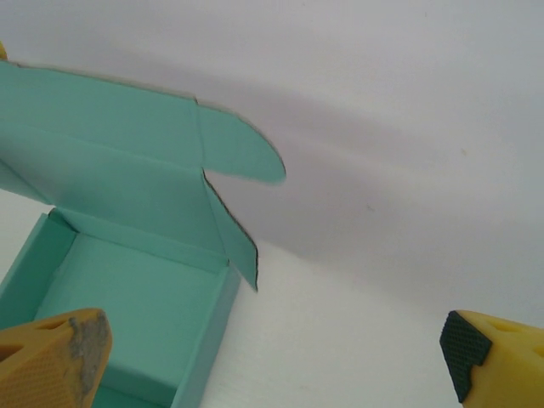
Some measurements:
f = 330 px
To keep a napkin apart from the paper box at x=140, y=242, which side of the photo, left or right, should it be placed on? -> right
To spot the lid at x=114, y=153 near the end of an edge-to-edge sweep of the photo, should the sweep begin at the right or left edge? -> right
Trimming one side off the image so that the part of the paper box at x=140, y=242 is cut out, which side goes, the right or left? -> left
